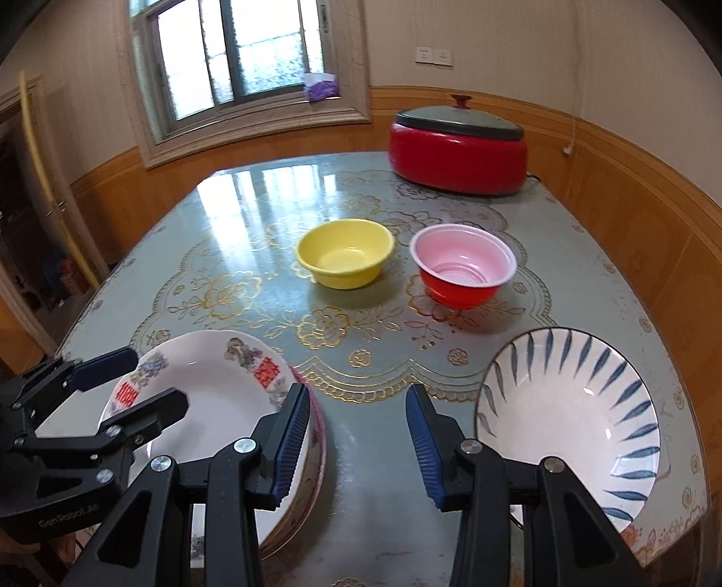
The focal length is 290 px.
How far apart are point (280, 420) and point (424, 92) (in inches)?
55.98

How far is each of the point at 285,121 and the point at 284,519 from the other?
148.2 centimetres

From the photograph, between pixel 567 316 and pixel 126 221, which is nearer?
pixel 567 316

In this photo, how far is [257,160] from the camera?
1.332 m

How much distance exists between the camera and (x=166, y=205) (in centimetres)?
147.0

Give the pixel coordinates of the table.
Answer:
(363, 526)

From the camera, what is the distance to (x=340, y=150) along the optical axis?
129.3 centimetres

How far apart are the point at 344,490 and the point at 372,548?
48mm

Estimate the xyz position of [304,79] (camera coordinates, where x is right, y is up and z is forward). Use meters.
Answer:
(-0.276, 1.083, 1.144)

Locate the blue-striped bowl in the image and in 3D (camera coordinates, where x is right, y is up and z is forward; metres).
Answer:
(570, 428), at (0.174, -0.107, 0.172)

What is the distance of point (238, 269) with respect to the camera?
1.193 ft

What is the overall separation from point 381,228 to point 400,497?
284mm

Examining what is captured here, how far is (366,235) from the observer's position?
356 mm

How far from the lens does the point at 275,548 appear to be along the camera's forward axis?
0.112 m

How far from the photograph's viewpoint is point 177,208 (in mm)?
597

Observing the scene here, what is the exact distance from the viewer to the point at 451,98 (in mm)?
1078

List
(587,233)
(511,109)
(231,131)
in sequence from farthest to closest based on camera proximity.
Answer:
(231,131), (511,109), (587,233)

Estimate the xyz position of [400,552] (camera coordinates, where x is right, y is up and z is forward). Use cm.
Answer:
(2.6, -16.4, 12.7)

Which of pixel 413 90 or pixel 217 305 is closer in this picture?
pixel 217 305

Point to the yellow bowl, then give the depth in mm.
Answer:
[345,253], 355 mm
